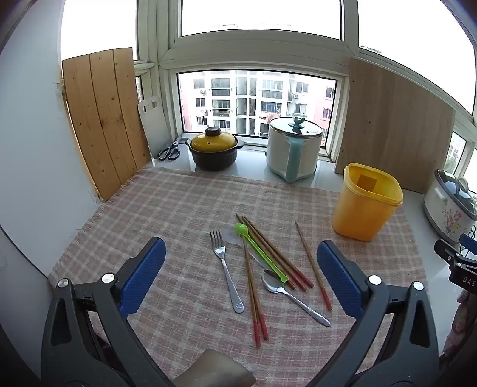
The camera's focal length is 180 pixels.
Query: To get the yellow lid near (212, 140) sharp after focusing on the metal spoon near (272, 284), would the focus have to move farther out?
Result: yes
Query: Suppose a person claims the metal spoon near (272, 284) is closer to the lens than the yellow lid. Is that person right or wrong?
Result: right
